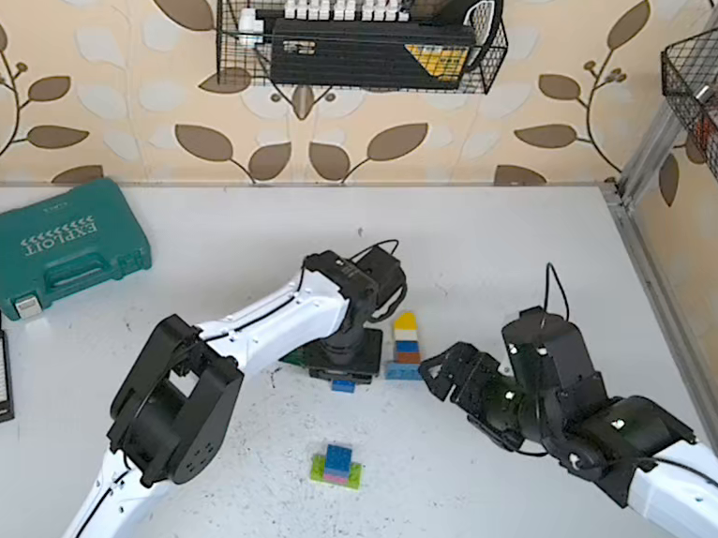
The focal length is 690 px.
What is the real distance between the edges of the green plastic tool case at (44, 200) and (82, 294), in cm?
18.0
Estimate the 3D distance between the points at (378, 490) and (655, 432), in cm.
40.4
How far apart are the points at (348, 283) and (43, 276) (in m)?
0.531
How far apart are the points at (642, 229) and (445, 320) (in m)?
0.456
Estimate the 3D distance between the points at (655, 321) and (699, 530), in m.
0.630
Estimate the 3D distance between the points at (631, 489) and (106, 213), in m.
0.839
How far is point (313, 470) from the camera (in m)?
0.900
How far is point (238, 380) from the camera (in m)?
0.585
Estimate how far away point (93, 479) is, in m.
0.636
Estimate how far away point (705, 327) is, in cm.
107.5
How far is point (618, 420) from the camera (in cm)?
57.5
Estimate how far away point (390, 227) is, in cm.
117.4
